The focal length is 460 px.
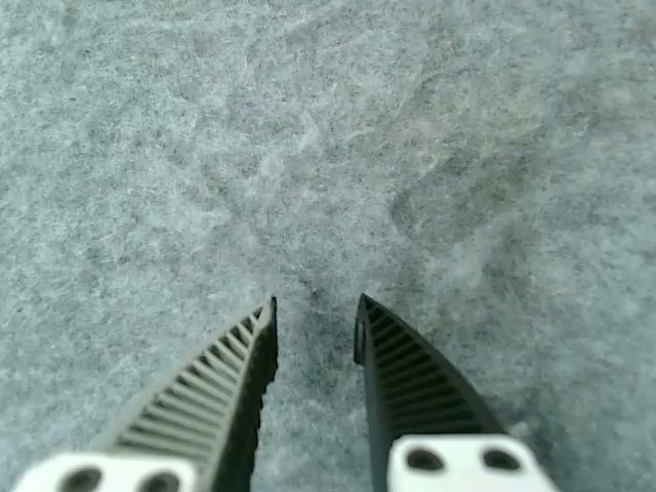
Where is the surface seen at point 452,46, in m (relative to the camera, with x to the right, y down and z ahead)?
(0.047, -0.076, 0.174)

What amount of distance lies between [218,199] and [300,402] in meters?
0.073

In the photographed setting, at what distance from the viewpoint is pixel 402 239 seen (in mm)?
152

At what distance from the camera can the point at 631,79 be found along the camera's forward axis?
0.165m

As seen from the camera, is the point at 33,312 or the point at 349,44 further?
the point at 349,44

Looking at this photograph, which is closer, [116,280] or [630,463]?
[630,463]

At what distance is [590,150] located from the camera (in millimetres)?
158

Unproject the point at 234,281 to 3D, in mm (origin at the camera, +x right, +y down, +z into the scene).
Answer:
(-31, 10, 152)

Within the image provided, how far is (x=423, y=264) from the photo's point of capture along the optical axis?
149 mm

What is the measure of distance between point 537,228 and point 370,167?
0.058 meters

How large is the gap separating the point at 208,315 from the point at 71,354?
0.046 metres

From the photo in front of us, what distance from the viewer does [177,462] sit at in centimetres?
7.0

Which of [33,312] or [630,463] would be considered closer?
[630,463]

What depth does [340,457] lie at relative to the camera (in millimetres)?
135

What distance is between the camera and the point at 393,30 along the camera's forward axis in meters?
0.177

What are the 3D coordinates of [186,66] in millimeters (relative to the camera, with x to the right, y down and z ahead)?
(-54, -71, 179)

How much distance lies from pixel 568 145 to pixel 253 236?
11.2 cm

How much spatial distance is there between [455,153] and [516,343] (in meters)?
0.066

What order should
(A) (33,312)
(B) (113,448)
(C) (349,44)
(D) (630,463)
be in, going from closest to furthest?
(B) (113,448), (D) (630,463), (A) (33,312), (C) (349,44)

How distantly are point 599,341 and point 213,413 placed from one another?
0.115 metres

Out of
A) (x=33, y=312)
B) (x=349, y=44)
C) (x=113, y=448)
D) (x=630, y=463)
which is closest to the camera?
(x=113, y=448)

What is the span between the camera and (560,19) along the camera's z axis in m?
0.175

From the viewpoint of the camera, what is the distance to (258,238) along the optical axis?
15.5cm
